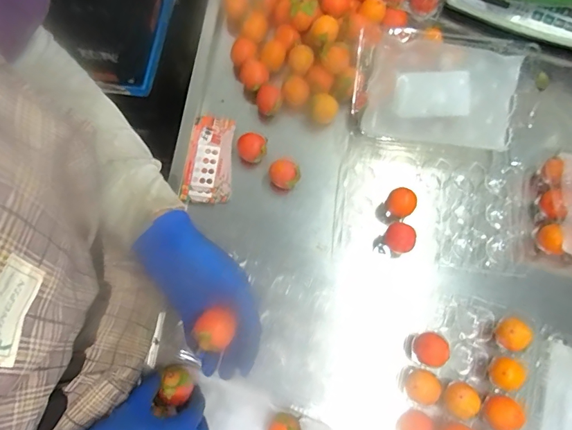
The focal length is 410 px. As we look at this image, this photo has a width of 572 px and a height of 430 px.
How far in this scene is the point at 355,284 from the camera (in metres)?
0.57

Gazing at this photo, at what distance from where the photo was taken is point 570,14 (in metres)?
0.59

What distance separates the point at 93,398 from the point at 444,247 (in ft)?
1.43

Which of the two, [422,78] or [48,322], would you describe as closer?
[48,322]

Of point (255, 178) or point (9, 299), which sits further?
point (255, 178)

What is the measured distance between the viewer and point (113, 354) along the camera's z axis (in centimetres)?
39.4

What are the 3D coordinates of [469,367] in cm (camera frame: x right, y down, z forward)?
(22.3, 18.5, 50.1)

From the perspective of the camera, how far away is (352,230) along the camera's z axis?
1.874ft

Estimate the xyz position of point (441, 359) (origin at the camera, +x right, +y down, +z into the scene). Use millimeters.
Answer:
(178, 166, 473)

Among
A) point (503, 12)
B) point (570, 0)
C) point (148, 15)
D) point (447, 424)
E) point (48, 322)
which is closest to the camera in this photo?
point (48, 322)

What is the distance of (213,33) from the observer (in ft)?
2.04

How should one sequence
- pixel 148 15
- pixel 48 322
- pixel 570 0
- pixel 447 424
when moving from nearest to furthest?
pixel 48 322 < pixel 447 424 < pixel 570 0 < pixel 148 15

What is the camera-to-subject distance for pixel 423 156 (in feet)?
1.79

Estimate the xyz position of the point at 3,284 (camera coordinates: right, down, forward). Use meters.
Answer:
(-0.144, 0.035, 0.211)

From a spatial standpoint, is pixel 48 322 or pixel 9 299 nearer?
pixel 9 299

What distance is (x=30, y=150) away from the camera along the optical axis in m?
0.23

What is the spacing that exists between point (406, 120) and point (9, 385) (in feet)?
1.69

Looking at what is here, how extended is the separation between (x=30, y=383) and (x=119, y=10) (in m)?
0.60

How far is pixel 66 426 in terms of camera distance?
36.3 centimetres

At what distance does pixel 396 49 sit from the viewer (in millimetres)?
549

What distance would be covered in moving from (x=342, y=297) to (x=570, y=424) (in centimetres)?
30.1

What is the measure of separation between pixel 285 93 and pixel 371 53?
12.8cm

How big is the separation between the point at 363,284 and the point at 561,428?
279mm
